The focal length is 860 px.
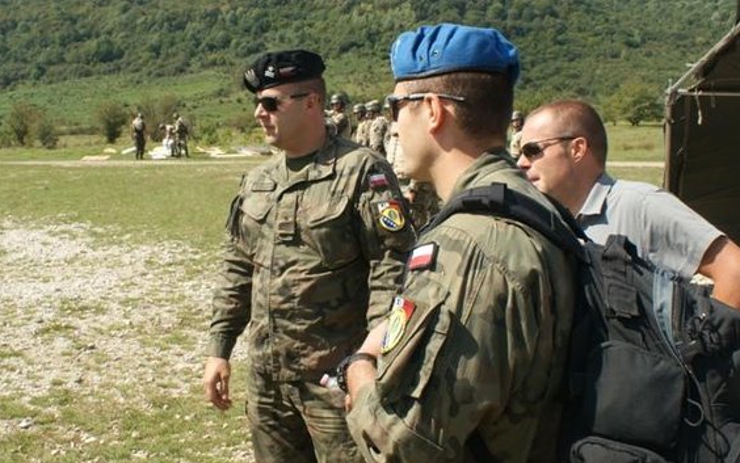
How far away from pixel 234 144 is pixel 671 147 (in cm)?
2836

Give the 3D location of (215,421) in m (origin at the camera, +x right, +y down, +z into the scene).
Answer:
(-1.06, 1.31, 5.88)

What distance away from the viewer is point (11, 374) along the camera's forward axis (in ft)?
22.0

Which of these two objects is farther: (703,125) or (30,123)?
(30,123)

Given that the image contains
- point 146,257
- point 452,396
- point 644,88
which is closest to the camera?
point 452,396

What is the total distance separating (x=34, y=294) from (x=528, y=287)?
884 centimetres

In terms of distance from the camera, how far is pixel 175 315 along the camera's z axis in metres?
8.69

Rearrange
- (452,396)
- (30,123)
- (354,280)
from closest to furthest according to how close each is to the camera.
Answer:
1. (452,396)
2. (354,280)
3. (30,123)

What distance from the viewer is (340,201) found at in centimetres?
322

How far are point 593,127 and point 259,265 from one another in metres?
1.40

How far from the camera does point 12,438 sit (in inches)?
216

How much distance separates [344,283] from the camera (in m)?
3.26

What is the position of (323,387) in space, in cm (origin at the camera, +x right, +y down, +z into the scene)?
(-17, 57, 313)

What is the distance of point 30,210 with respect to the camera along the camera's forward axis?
53.2 feet

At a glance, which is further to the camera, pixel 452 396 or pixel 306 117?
pixel 306 117

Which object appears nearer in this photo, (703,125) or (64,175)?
(703,125)

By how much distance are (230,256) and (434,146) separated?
183 cm

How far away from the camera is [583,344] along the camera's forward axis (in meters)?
1.64

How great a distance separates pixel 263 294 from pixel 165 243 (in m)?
9.80

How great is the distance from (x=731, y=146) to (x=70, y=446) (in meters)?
8.80

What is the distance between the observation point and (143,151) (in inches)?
1217

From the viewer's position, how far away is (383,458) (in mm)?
1659

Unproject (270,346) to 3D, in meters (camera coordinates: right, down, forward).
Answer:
(-0.38, 0.44, 3.25)
